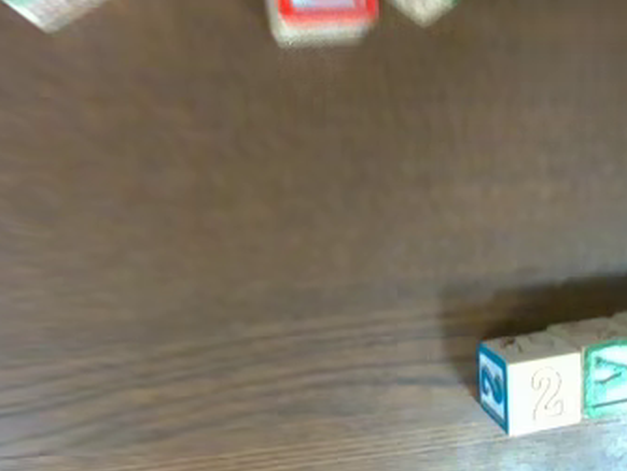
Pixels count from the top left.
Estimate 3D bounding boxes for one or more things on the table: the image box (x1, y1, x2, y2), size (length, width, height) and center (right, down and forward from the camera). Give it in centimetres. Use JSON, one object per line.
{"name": "wooden alphabet block", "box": [478, 333, 582, 435], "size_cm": [3.4, 3.3, 3.1], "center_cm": [8.1, 5.5, 22.6]}

